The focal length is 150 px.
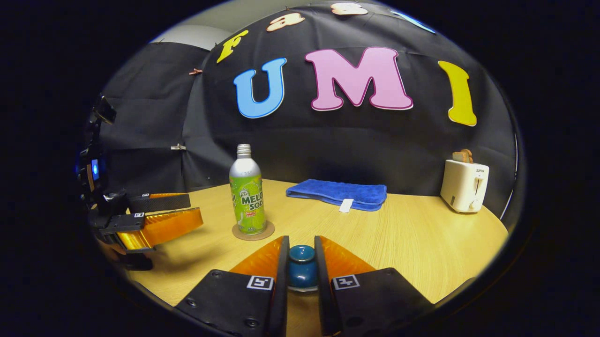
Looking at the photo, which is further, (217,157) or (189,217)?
(217,157)

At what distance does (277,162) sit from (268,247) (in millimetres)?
670

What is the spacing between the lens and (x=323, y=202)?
50.3 cm

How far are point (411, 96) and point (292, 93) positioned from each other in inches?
19.54

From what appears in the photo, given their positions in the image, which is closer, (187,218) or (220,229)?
(187,218)

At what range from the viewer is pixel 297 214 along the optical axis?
16.25 inches

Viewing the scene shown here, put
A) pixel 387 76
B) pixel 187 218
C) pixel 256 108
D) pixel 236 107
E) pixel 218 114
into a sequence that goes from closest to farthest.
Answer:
pixel 187 218, pixel 387 76, pixel 256 108, pixel 236 107, pixel 218 114

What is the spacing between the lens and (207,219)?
34.3cm

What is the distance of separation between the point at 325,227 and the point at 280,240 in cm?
21.7

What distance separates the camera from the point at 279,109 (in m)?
0.644

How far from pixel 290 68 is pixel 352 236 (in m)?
0.767

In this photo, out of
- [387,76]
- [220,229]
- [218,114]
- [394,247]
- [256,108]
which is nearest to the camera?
[394,247]

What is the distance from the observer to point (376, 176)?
21.42 inches

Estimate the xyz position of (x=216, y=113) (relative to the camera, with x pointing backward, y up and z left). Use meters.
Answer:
(-0.878, 0.487, 0.611)

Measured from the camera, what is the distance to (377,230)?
28.7cm

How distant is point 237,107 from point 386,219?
94.6 centimetres

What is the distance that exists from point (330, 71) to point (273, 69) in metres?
0.301

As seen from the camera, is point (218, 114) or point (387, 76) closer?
point (387, 76)

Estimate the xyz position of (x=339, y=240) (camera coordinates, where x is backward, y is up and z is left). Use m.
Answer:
(-0.268, -0.155, -0.077)

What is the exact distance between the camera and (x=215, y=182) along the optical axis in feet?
3.268

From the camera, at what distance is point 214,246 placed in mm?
219

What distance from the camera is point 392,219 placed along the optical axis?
326 millimetres

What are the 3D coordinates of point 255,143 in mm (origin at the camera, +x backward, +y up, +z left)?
(-792, 180, 252)
